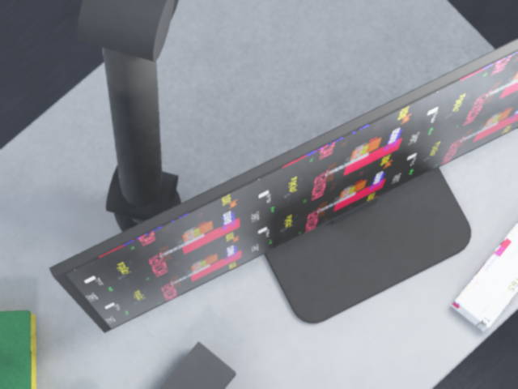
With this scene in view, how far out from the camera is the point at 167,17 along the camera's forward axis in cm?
109.8

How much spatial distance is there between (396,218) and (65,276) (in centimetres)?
55.8

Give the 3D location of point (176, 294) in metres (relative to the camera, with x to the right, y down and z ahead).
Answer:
(-0.083, 0.101, 1.414)

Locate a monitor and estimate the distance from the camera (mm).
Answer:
[312,199], 1283 mm

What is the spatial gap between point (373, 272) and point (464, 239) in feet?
0.354

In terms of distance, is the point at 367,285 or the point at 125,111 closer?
the point at 125,111

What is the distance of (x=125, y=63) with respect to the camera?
44.32 inches

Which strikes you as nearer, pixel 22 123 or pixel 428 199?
pixel 428 199

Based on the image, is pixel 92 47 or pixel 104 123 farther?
pixel 92 47

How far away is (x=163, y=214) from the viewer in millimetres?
1073

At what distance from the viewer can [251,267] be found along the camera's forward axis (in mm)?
1547

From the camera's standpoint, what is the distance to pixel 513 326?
7.192 feet

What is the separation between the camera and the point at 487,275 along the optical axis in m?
1.507

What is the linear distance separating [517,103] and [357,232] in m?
0.288

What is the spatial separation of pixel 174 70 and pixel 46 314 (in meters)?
0.313

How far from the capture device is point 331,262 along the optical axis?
60.56 inches

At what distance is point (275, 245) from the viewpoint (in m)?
1.427

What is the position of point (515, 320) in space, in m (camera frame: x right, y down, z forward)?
(0.404, 0.198, 2.194)
